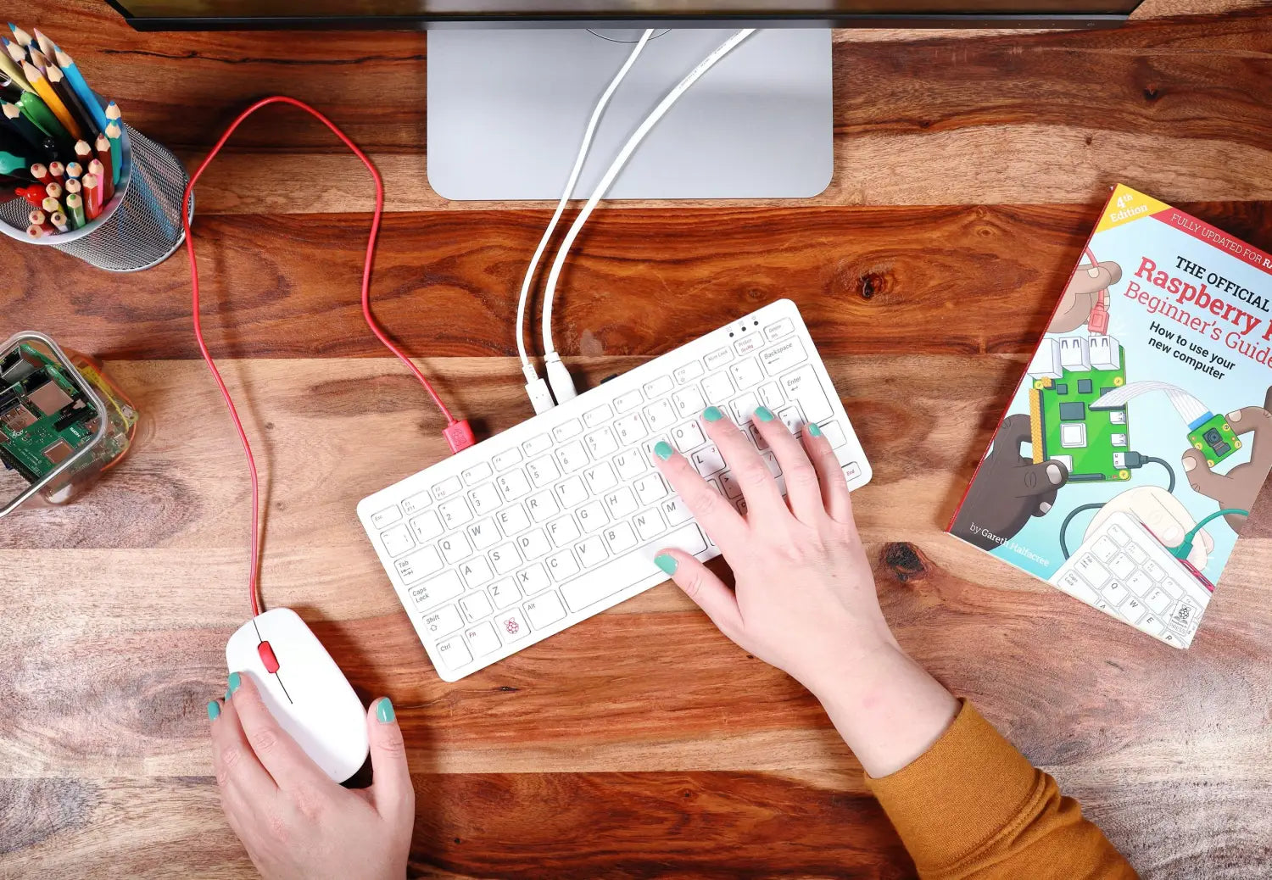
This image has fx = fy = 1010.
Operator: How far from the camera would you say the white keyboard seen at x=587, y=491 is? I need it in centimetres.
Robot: 59.0 cm.
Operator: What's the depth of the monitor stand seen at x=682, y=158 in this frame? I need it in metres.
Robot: 0.610 m.
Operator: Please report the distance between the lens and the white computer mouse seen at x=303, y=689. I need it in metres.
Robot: 0.596 m.
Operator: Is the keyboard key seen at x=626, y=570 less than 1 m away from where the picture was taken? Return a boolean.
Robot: True
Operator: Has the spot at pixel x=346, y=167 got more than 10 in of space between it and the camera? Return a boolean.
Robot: True
